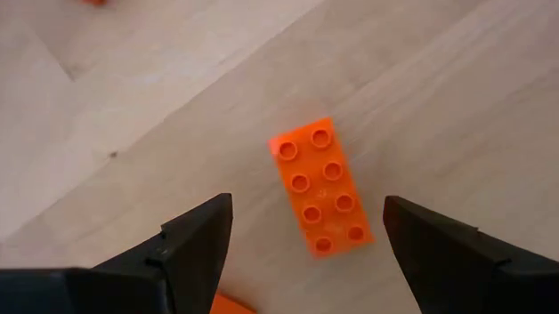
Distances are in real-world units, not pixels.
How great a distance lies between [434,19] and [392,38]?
23 millimetres

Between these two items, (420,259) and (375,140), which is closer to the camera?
(420,259)

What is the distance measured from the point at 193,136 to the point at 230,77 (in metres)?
0.038

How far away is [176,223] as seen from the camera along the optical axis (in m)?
0.079

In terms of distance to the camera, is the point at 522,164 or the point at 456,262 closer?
the point at 456,262

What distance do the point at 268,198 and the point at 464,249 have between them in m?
0.106

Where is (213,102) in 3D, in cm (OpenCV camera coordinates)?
(-3.6, -2.9, 15.6)

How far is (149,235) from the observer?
166 mm

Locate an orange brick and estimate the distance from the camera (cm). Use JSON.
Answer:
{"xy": [320, 187], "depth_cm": 13.6}

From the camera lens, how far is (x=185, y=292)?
72 millimetres

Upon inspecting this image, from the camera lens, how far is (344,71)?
151 millimetres

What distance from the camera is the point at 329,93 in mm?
152

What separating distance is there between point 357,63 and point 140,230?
15.3cm

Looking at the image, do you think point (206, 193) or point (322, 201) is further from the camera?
point (206, 193)

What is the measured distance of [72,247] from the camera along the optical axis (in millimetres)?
170

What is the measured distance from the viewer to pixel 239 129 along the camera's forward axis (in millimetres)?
157

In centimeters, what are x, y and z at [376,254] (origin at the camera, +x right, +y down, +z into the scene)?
(5.5, 5.5, 16.0)

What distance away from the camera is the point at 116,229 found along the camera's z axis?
0.547 feet
